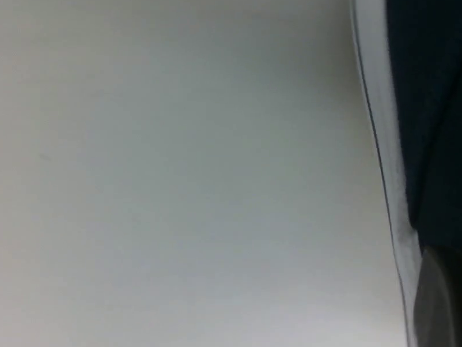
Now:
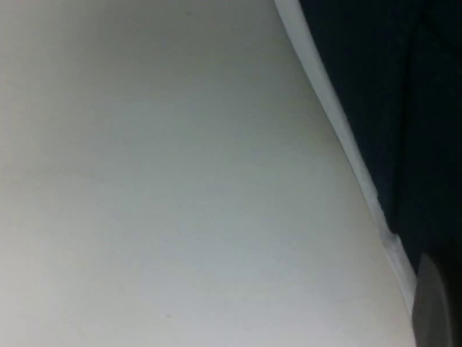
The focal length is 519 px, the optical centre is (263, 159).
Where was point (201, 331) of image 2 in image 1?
out of view
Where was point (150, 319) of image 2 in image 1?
hidden
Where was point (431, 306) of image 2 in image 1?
on the gripper
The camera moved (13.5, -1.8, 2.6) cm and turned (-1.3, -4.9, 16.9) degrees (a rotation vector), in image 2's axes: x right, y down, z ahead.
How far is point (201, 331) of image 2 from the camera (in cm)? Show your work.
Same point in image 1: out of view, so can't triangulate
Estimated depth ≈ 17.5 cm
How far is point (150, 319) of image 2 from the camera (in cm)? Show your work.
Same point in image 1: hidden, so can't triangulate
Estimated depth ≈ 17.3 cm
